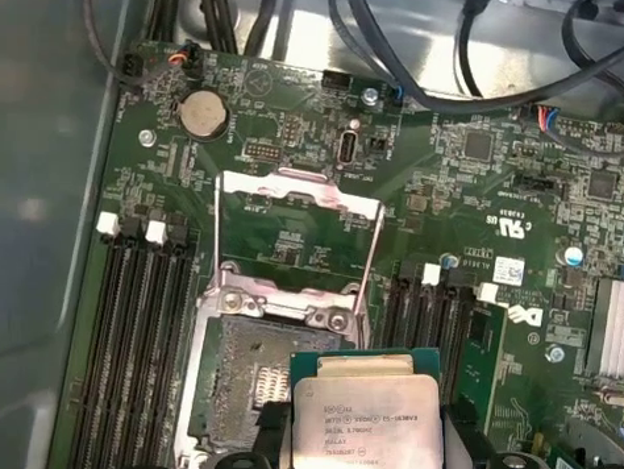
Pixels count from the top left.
Between the point at <48, 131> and the point at <138, 153>, the lens is nearest to the point at <48, 131>.
The camera is separated from the motherboard seen at <503, 174> by 229 mm.
The camera sees the cpu cover seen at <304, 187> at a depth of 228 mm.
The picture puts the point at <78, 440> at a depth of 233 mm.
From where the picture was taken, the point at <519, 307> is about 228 mm away.
The camera is separated from the point at <565, 295> by 226 mm.
From the lens, the point at <156, 73> is about 219 mm away.
The segment joining the motherboard seen at <503, 174> and the cpu cover seen at <304, 187> has a length of 89 mm.
